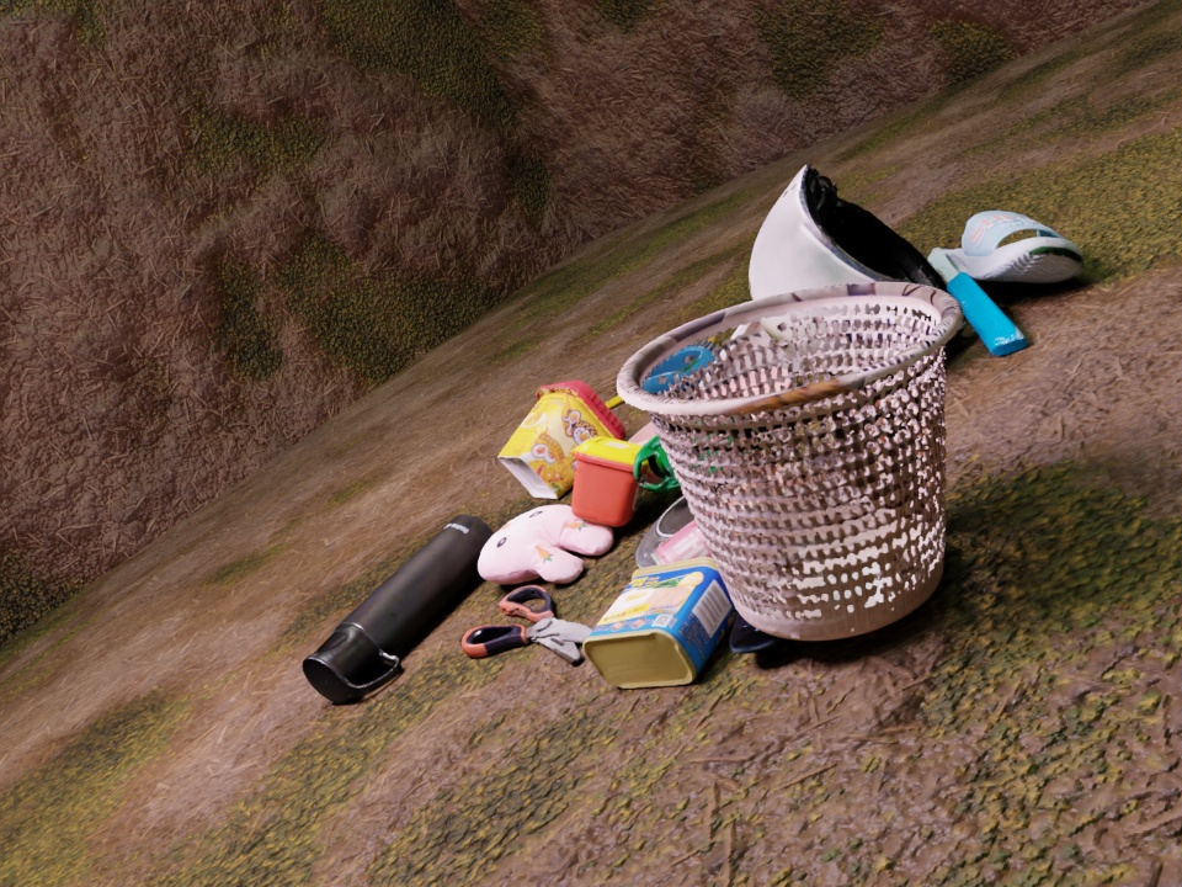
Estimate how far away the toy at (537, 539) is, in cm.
117.0
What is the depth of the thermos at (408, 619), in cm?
118.9
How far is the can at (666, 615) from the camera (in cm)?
85.7
